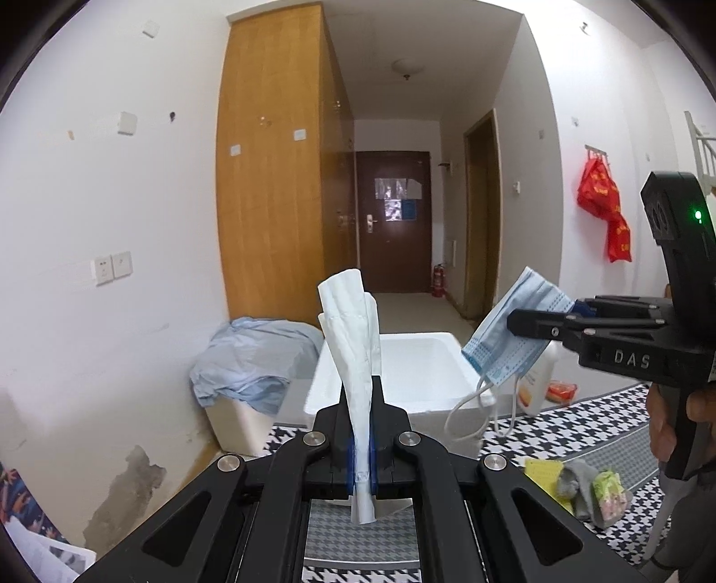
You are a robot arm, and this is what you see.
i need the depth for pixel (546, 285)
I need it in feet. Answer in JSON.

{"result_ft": 0.5}

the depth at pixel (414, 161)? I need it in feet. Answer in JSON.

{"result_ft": 11.6}

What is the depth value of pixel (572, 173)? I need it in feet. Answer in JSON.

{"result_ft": 3.5}

